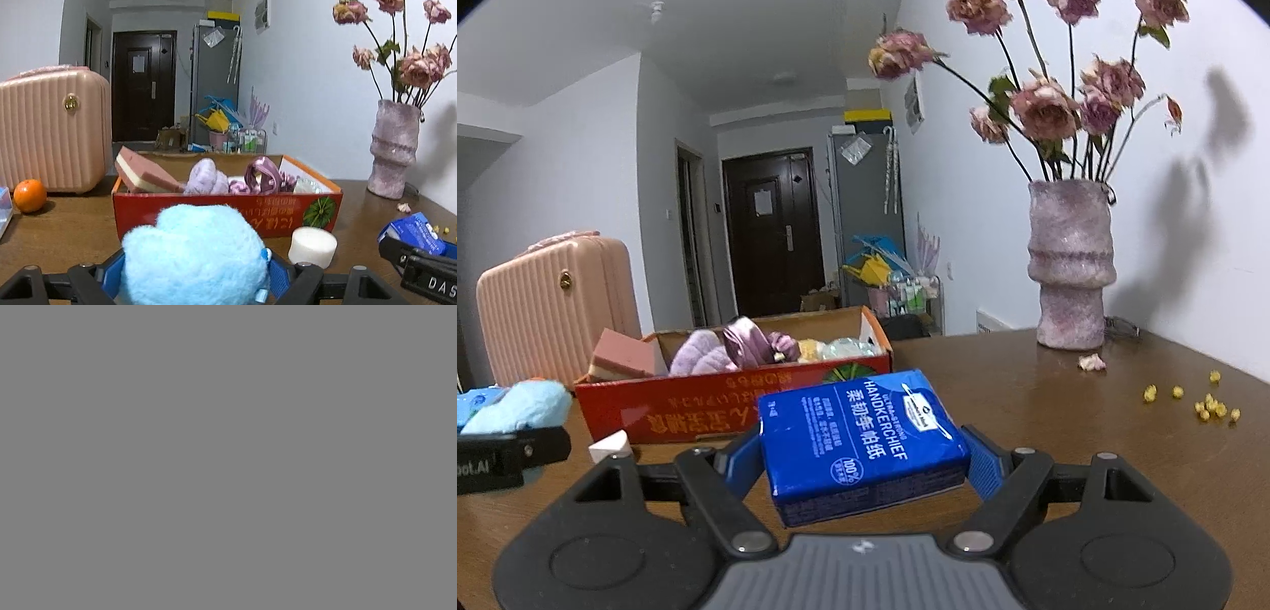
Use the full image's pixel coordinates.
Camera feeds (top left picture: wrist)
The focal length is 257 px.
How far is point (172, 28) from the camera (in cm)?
404.8
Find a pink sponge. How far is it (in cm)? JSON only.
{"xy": [143, 174], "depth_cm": 30.2}
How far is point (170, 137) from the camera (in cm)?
420.4
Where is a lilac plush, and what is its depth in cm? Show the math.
Pixel: (207, 178)
Edge pixels: (189, 176), (227, 176)
Apparent span = 227 − 189 = 38 px
Physical span ≈ 5.8 cm
Depth = focal length × physical span ÷ apparent span = 257 × 5.8 ÷ 38 = 39.2 cm
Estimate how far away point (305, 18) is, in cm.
121.7
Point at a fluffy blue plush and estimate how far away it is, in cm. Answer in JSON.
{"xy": [195, 265], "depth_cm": 11.5}
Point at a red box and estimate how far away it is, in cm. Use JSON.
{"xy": [152, 205], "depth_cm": 31.3}
